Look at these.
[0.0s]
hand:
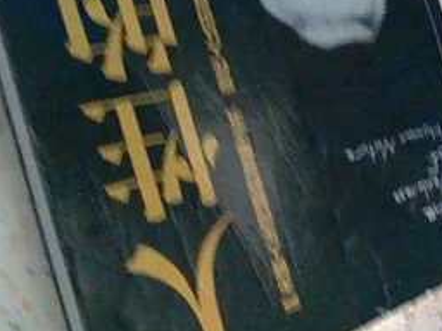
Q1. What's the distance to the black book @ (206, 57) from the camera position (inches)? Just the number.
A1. 7.3

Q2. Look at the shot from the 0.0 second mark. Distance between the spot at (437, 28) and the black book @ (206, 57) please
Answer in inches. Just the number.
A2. 3.6

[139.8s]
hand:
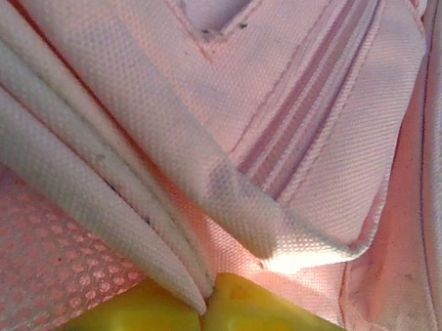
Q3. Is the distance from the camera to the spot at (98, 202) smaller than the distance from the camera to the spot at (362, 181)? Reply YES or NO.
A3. YES.

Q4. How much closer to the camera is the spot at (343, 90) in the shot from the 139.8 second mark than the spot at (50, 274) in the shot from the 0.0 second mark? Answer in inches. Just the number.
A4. 2.4

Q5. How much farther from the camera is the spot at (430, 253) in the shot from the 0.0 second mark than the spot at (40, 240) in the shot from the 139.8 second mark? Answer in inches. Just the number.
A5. 5.3

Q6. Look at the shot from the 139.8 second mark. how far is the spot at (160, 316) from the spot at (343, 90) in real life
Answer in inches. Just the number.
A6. 3.4

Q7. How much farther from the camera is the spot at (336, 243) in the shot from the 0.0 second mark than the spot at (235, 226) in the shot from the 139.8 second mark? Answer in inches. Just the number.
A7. 4.4

